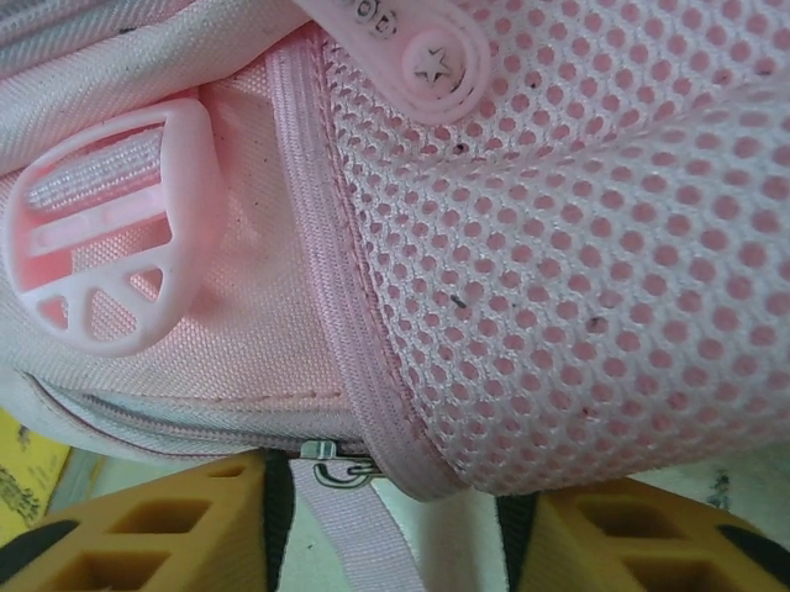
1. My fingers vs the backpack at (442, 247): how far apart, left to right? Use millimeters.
right 5
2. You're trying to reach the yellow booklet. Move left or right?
left
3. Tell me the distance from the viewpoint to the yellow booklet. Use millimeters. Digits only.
307
